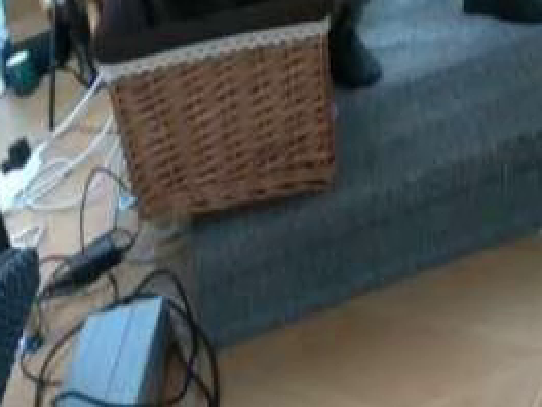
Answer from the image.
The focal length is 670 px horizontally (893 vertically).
Q1. Estimate depth: the point at (292, 97). Report lengths in mm.
A1. Approximately 905 mm

Q2. Quick one: depth of the point at (138, 375), in mm?
A2. Approximately 872 mm

Q3. camera to the point at (83, 262) distance pls
Report lengths in mm.
A3. Approximately 1222 mm

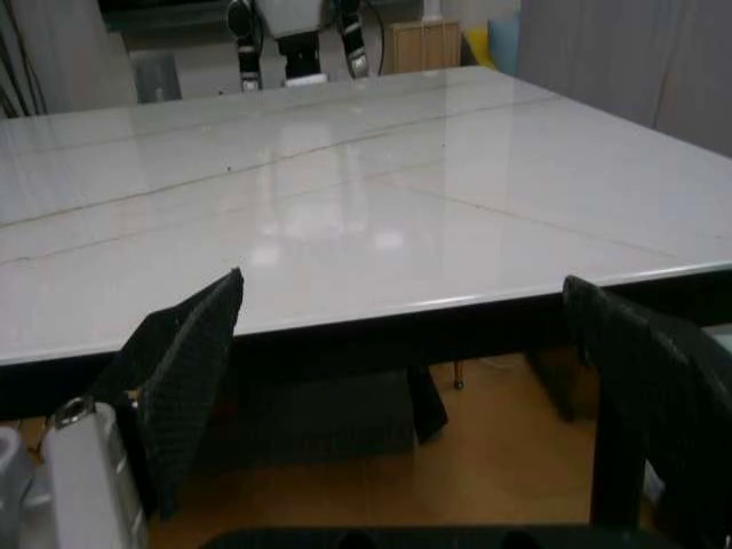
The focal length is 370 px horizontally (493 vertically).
Q4. Estimate depth: the point at (659, 154). Report lengths in mm.
A4. Approximately 356 mm

Q5. Quick one: depth of the point at (448, 47), in mm?
A5. Approximately 2136 mm

Q6. camera to the point at (502, 400) distance pls
Report lengths in mm.
A6. Approximately 1226 mm

